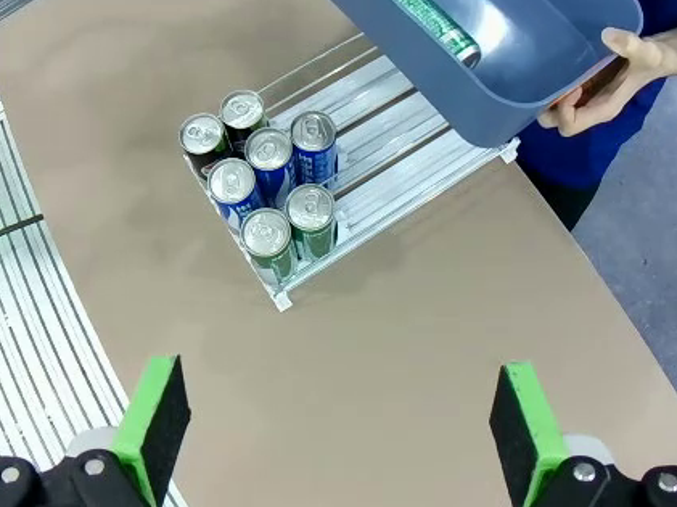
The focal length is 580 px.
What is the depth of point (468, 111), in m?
0.470
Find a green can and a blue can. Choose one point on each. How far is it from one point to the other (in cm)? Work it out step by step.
Green can: at (311, 205), depth ≈ 59.8 cm
Blue can: at (232, 181), depth ≈ 60.6 cm
Gap in the image plane ≈ 8.8 cm
Depth gap = 60.6 - 59.8 = 0.8 cm
Total distance = √(gap in the image plane² + depth gap²) = √(8.8² + 0.8²) = 8.8 cm
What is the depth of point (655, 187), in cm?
172.2
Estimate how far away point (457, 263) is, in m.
0.717
